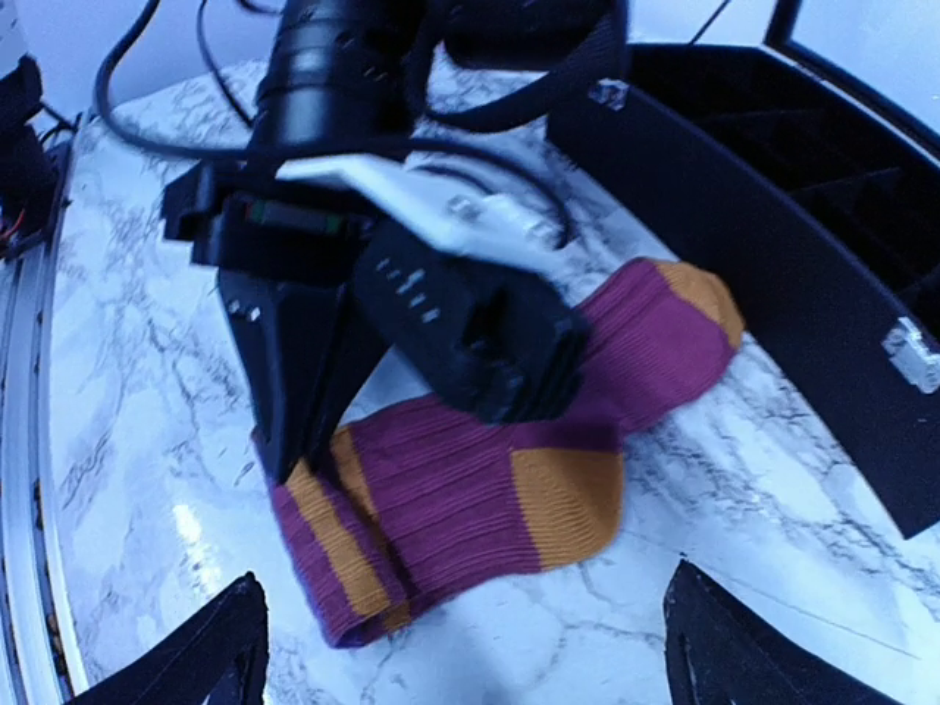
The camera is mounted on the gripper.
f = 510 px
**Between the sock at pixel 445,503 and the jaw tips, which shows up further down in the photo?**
the jaw tips

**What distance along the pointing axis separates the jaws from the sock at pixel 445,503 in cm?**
7.6 centimetres

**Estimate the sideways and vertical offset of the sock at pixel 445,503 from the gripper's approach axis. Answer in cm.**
left: 0.5 centimetres / down: 4.2 centimetres

